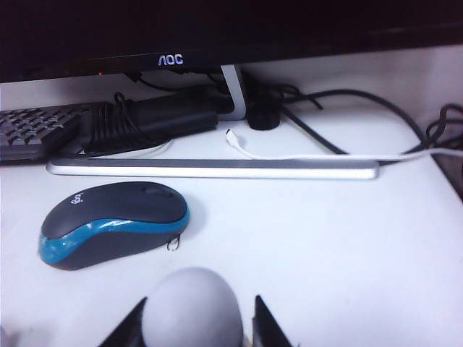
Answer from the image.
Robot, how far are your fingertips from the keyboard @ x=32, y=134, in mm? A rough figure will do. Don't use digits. Three hundred forty-two millimetres.
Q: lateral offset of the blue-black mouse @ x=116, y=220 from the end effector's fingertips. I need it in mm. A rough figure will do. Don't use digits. Left sixty-six millimetres.
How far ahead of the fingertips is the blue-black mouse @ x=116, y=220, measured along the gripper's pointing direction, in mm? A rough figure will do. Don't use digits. Ninety-three millimetres.
